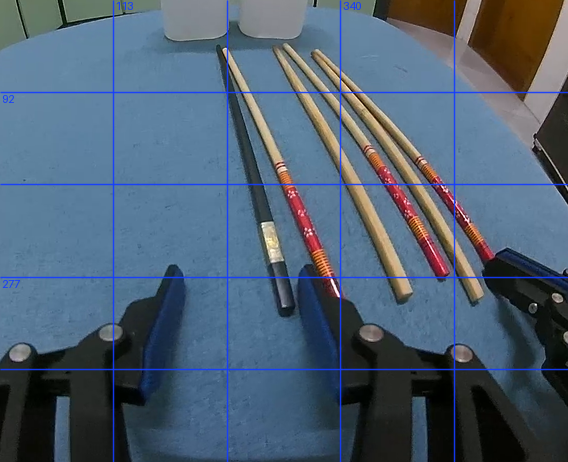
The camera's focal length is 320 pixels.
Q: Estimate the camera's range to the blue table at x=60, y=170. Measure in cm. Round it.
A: 14
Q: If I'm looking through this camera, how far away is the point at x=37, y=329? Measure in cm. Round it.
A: 10
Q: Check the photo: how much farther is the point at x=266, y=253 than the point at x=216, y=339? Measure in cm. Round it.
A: 2
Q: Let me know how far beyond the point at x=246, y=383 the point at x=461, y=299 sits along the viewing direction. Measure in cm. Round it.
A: 3
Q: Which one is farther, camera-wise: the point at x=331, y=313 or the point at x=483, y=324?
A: point at x=483, y=324
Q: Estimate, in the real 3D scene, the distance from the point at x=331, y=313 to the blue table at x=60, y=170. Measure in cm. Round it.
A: 16
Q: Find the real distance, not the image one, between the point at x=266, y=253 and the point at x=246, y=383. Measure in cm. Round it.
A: 5
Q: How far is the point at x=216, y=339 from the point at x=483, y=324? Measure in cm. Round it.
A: 12
